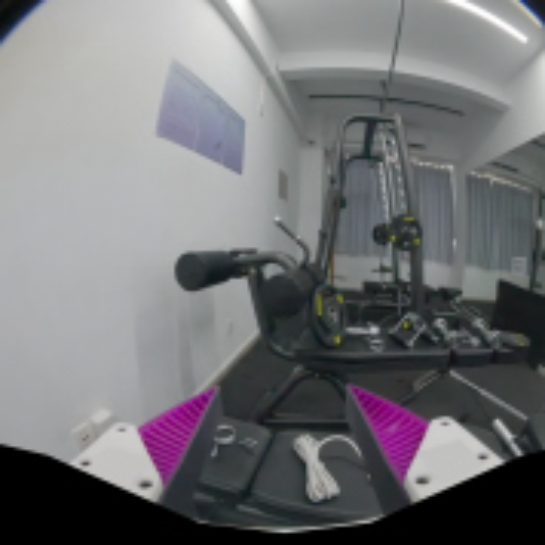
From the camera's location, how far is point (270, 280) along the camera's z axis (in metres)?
0.848

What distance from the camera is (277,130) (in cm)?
261.7

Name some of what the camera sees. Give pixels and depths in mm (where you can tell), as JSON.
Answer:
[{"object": "coiled white cable", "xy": [319, 463]}, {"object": "cable machine", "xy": [381, 209]}, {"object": "black flat block", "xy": [231, 457], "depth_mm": 524}, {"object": "purple poster", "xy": [209, 120], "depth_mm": 1340}]

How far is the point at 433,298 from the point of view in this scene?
2.734 meters

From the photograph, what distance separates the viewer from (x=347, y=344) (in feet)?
3.428

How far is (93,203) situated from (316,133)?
12.802 ft

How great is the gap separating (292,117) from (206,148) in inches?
87.05

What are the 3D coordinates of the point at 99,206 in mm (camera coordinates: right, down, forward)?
(-586, -232, 747)

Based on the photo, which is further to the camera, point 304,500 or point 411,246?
point 411,246

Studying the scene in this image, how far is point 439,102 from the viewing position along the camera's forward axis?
2580mm

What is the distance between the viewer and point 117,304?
878mm

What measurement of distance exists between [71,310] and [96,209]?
33.9 cm

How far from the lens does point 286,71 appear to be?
2084mm

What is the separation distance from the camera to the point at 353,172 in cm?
427.6

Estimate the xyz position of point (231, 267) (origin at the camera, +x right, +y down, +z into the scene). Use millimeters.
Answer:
(-171, -20, 1100)

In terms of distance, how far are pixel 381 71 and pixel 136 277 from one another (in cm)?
265.0

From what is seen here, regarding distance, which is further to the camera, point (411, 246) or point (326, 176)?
point (326, 176)
